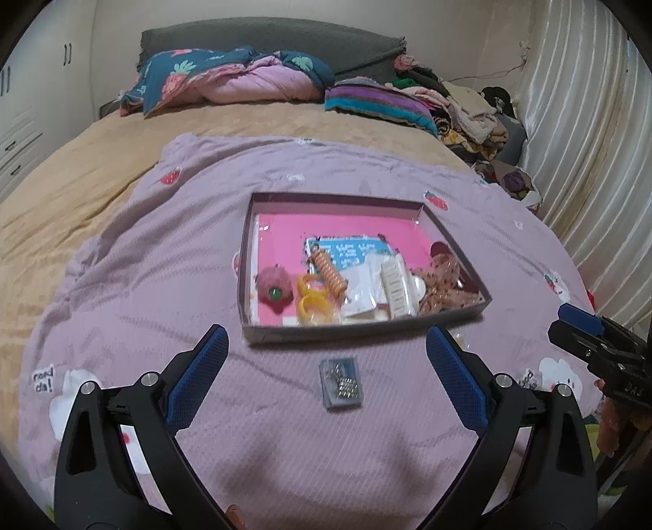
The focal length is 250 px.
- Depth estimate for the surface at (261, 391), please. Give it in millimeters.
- Approximately 196 mm
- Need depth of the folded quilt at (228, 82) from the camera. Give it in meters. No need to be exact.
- Approximately 0.89 m
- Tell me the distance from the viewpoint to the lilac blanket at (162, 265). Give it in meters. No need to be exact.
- Approximately 0.27 m
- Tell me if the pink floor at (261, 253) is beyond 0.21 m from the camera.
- Yes
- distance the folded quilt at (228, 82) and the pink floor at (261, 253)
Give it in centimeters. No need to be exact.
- Approximately 106 cm
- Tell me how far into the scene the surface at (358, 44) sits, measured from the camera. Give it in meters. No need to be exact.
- Approximately 1.41 m
